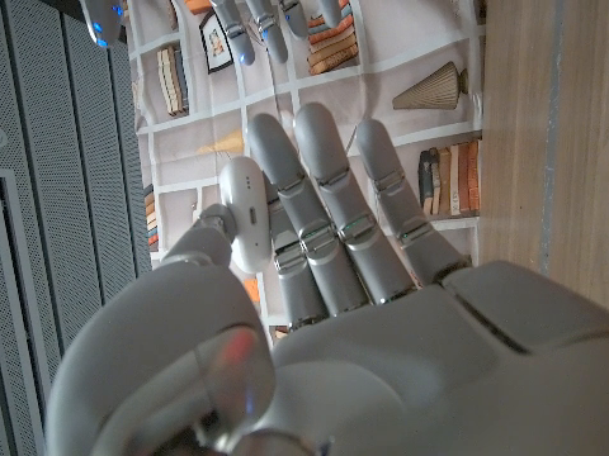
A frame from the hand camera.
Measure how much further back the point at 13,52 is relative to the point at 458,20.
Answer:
Approx. 576 mm
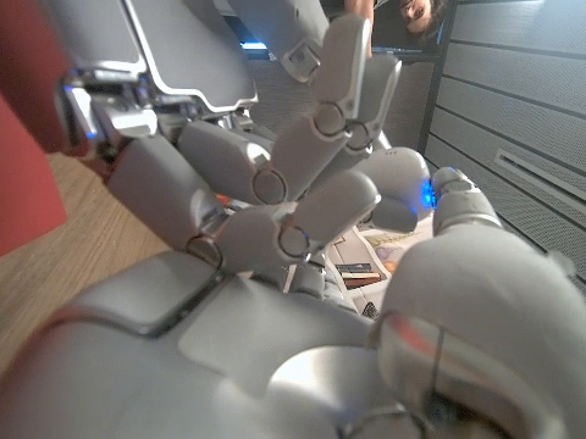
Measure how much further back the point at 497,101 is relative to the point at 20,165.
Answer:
Approx. 1216 mm
